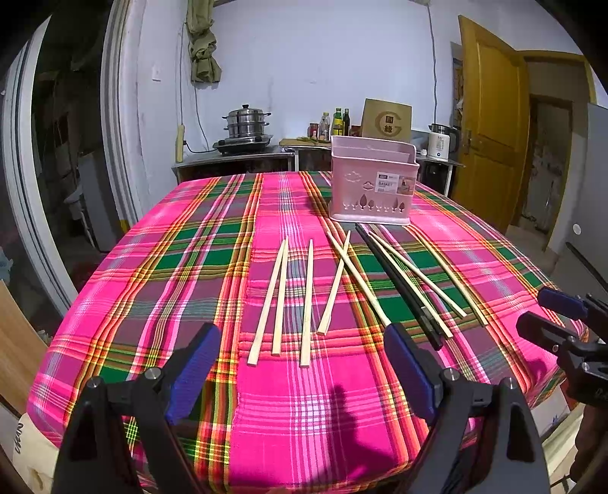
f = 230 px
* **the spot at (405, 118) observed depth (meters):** 1.06
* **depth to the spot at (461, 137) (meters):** 1.14
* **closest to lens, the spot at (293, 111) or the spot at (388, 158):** spot at (388, 158)
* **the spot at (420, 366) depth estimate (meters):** 0.07
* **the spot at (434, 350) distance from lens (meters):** 0.17
